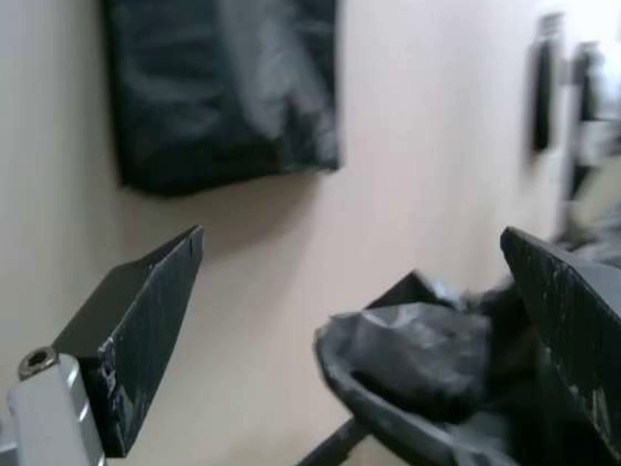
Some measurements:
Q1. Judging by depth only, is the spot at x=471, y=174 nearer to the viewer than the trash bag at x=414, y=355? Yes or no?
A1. no

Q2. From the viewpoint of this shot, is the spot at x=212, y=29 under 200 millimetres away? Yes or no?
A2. no

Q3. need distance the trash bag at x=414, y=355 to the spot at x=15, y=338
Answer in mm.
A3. Going straight from the trash bag at x=414, y=355 to the spot at x=15, y=338 covers 329 millimetres.

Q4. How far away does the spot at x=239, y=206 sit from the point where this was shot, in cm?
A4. The spot at x=239, y=206 is at a depth of 45.9 centimetres.

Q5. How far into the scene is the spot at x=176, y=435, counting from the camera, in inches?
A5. From the lens, the spot at x=176, y=435 is about 16.9 inches away.

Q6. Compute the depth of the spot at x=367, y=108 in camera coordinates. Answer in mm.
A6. Seen from the camera, the spot at x=367, y=108 lies at a depth of 612 millimetres.

